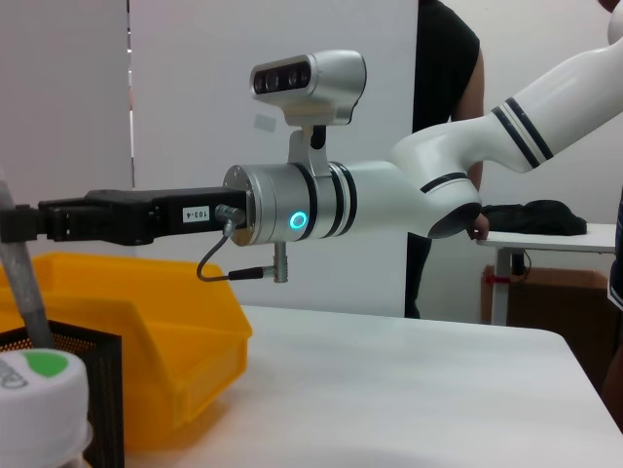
From this vantage point, how far off is the point at (592,240) (mm)? -> 1969
camera to the yellow bin @ (147,332) distance pls
Measure in mm. -> 417
Please estimate how far the point at (380,61) lies from the yellow bin @ (147,332). Measure in mm. -> 521
